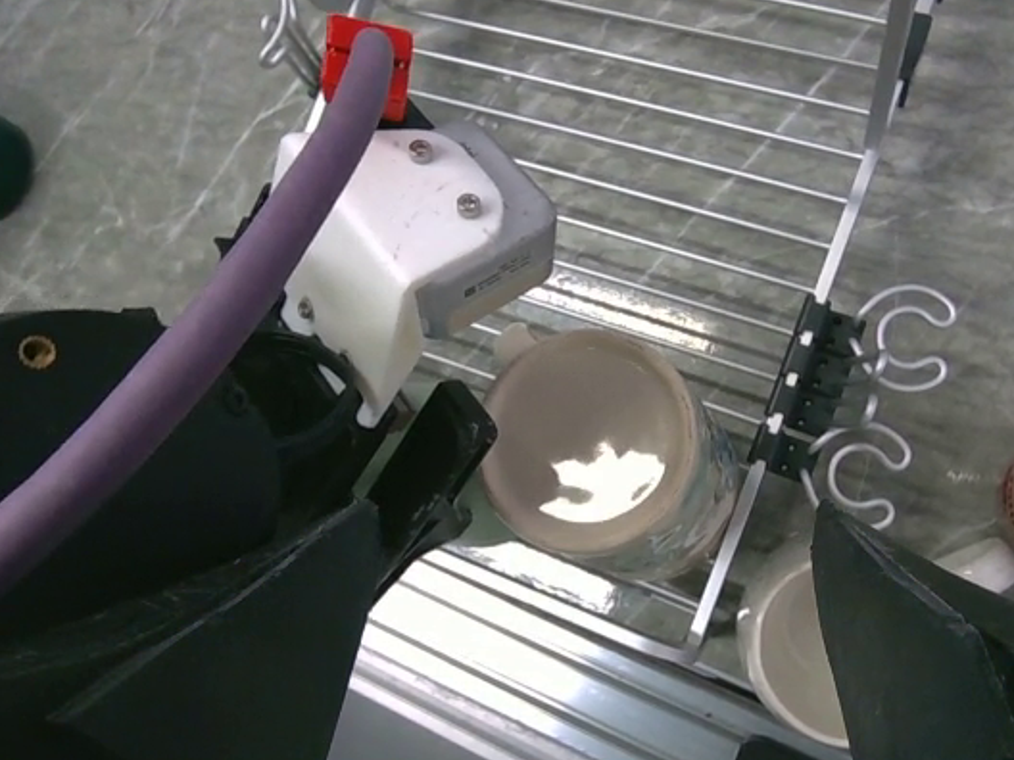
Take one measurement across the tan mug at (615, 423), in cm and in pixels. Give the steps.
Physical span ~ 7.5 cm
Endpoints: (584, 565), (634, 340)
Apparent span = sqrt((634 - 584)**2 + (565 - 340)**2) = 230 px
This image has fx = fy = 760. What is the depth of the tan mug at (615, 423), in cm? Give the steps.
Depth = focal length * physical span / apparent span = 760 * 7.5 / 230 = 24.8 cm
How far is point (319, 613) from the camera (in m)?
0.122
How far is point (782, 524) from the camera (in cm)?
40.5
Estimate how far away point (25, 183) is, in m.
0.551
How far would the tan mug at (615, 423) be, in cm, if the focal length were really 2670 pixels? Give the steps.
Depth = focal length * physical span / apparent span = 2670 * 7.5 / 230 = 87.1 cm
